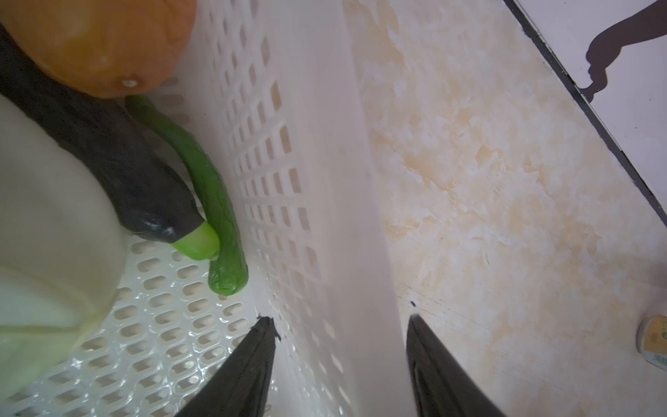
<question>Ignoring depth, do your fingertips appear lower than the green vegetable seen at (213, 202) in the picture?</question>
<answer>yes</answer>
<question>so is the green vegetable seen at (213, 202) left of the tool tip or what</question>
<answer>yes</answer>
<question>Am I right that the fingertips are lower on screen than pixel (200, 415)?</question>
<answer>no</answer>
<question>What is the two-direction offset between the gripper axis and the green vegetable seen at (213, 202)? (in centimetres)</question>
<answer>left 5.8 centimeters and up 3.7 centimeters</answer>
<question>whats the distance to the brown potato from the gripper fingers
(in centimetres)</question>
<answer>12.2 centimeters</answer>
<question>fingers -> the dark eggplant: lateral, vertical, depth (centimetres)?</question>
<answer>left 8.5 centimeters, up 6.2 centimeters and forward 2.5 centimeters</answer>
